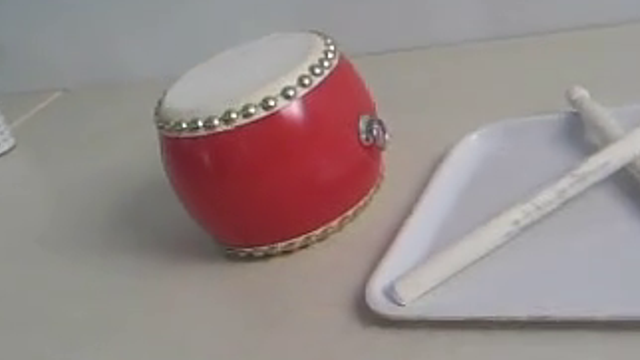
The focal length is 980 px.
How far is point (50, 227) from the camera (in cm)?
81.1
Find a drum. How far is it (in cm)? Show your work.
Pixel: (269, 132)
Edge pixels: (177, 193), (371, 96)
Apparent span = √((371 - 177)² + (193 - 96)²) = 217 px
True span ≈ 13.6 cm
Depth = focal length · true span / apparent span = 980 · 13.6 / 217 = 61.4 cm
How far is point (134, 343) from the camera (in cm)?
59.8
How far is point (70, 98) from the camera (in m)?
1.12
